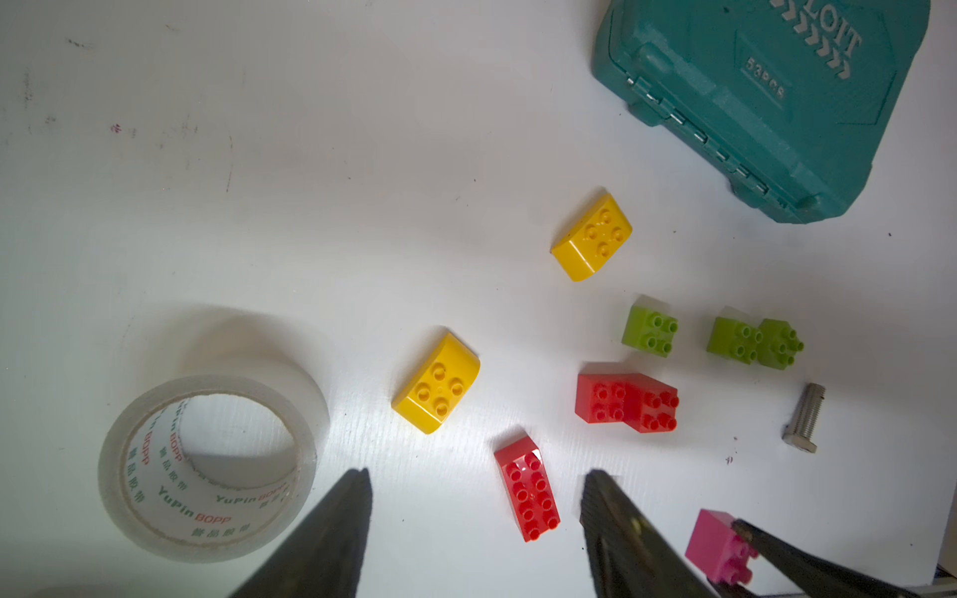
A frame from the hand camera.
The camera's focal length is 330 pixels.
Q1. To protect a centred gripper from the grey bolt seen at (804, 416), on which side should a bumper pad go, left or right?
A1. right

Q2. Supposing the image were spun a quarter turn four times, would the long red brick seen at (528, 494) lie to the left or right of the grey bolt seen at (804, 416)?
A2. left

